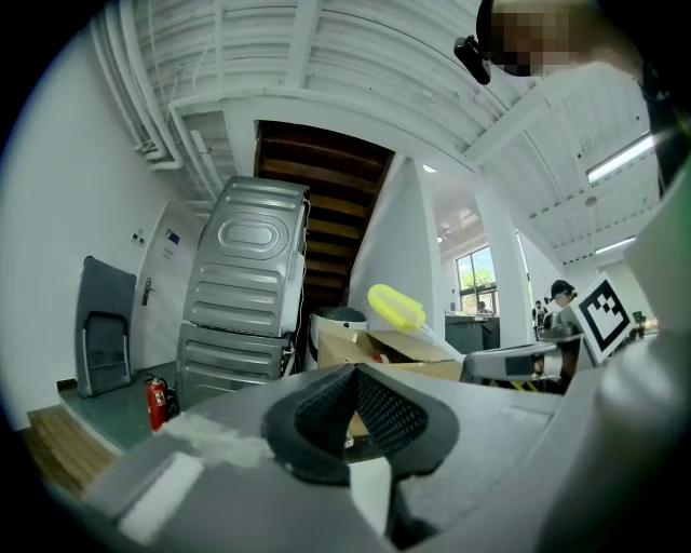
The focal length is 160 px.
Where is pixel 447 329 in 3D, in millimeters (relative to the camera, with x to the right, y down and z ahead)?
(670, 331, 987)

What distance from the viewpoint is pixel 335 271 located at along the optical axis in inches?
84.22

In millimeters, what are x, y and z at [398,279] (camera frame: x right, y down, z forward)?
(397, -18, 1265)

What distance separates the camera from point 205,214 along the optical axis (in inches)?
78.39

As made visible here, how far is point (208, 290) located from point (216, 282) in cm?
4.9

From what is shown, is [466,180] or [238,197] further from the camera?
[466,180]

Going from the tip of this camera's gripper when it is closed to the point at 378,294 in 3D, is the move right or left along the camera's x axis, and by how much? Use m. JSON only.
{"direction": "right", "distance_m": 0.037}

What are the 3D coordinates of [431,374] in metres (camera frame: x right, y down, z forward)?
(0.302, 0.341, 0.513)

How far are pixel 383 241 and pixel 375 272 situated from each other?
33.5 centimetres

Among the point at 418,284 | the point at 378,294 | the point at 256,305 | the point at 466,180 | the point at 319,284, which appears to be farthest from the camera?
the point at 319,284

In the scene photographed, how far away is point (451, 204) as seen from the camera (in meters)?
1.831

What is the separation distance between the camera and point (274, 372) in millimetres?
620

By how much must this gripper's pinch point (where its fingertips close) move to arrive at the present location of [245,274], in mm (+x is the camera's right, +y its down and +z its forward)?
(-480, -83, 558)

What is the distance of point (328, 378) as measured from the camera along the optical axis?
8.9 centimetres

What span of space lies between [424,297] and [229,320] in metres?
1.061

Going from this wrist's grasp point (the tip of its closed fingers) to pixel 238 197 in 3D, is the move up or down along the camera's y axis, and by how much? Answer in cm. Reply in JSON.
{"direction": "up", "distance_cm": 51.1}

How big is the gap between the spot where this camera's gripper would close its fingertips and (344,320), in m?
1.293

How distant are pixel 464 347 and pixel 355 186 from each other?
5.552 ft

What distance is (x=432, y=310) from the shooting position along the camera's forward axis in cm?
88.8

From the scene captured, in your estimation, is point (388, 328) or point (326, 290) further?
point (326, 290)

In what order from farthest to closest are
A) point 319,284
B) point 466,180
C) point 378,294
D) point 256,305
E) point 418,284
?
point 319,284, point 466,180, point 418,284, point 256,305, point 378,294

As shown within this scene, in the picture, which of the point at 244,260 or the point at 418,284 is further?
the point at 418,284

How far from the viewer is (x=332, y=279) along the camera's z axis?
2334 millimetres

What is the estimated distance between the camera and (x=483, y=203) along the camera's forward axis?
1273mm

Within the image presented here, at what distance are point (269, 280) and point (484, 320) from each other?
4.976 feet

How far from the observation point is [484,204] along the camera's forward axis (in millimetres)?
1264

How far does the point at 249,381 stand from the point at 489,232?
207.6 cm
